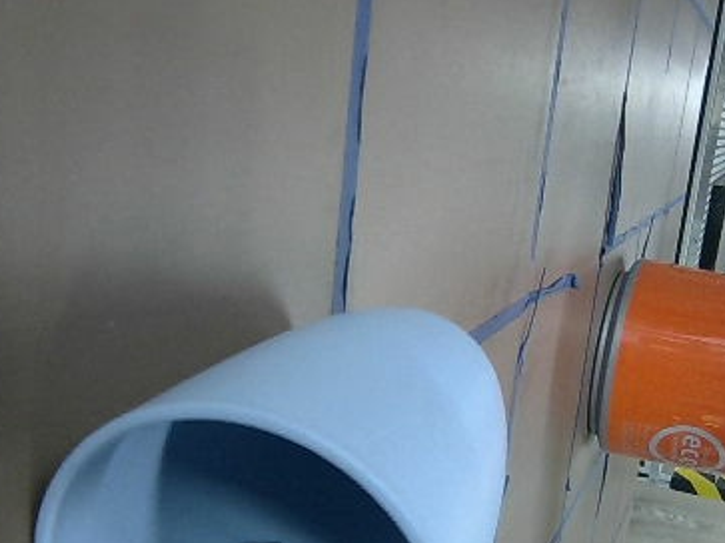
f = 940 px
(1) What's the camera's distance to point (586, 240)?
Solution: Around 64.7 cm.
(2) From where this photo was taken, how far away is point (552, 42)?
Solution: Around 46.1 cm.
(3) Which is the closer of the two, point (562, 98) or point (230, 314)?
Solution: Point (230, 314).
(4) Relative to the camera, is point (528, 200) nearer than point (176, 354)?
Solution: No.
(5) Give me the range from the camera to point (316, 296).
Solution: Around 26.7 cm.
